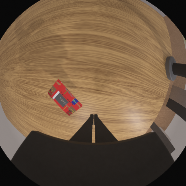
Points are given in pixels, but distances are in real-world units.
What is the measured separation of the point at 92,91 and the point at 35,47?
0.211m

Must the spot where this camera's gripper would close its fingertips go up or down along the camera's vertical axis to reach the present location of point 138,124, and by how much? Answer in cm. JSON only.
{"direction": "down", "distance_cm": 7.2}

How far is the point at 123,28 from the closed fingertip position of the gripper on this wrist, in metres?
0.208

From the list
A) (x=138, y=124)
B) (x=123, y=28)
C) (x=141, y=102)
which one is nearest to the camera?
(x=123, y=28)

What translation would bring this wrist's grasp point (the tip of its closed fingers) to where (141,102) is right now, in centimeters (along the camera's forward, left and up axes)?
(3.5, -13.6, 1.6)

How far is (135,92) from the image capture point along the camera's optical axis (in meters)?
0.143

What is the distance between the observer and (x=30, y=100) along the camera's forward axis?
0.158m

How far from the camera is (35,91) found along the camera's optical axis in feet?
0.483

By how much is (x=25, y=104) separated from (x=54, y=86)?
0.621 feet

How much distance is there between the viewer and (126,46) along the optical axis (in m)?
0.110

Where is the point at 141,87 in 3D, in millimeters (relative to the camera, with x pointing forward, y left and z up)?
(139, -123, 14)

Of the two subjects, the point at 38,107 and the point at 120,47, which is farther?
the point at 38,107

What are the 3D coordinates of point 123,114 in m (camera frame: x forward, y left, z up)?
(0.164, -0.085, -0.059)

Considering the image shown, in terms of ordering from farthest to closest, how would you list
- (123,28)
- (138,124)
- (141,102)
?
1. (138,124)
2. (141,102)
3. (123,28)

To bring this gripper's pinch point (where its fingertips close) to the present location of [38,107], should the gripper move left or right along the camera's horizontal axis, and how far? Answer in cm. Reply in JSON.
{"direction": "left", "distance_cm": 18.2}

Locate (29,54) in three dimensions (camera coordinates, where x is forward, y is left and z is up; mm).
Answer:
(111, 192, 115)

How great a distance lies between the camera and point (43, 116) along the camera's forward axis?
0.578 ft

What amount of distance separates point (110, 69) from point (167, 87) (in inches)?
9.63

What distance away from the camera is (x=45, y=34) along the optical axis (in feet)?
0.313

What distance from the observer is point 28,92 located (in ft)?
0.488

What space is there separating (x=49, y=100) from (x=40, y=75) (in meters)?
0.072

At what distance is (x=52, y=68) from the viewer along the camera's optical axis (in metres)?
0.128

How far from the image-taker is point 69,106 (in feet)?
0.515

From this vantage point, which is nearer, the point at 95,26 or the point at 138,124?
the point at 95,26

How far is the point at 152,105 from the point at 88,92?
0.213 meters

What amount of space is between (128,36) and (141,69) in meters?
0.087
